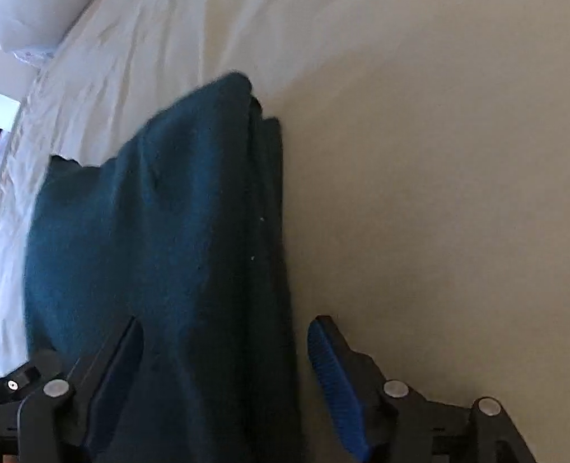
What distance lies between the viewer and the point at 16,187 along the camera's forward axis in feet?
1.918

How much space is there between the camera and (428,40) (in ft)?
0.419

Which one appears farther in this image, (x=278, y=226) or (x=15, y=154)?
(x=15, y=154)

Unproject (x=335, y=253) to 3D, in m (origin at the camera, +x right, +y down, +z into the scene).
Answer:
(0.019, 0.008, 0.129)

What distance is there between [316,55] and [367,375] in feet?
0.504

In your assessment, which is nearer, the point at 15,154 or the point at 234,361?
the point at 234,361

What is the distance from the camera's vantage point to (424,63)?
4.99 inches

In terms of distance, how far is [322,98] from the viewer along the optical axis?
154 millimetres

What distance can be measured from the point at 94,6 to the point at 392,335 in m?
1.039

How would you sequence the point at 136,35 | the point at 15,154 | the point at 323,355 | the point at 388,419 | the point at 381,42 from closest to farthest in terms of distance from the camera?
1. the point at 388,419
2. the point at 323,355
3. the point at 381,42
4. the point at 136,35
5. the point at 15,154

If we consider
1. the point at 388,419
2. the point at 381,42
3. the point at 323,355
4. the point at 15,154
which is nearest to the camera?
the point at 388,419

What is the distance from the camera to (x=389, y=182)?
12.4 centimetres

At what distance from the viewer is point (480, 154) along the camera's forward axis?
0.107 m

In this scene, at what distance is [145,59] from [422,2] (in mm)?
308

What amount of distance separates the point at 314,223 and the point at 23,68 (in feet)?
7.273

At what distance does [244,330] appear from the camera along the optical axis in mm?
125

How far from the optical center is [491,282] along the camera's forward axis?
9.4cm

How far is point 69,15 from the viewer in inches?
29.93

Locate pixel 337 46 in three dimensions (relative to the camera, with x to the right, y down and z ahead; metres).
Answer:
(0.030, -0.094, 0.158)

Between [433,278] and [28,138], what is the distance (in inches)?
35.42

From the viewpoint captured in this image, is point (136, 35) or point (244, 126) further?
point (136, 35)

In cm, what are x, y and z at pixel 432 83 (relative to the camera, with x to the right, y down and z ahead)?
(6.3, -5.9, 12.3)

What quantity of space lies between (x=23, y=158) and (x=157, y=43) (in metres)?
0.546
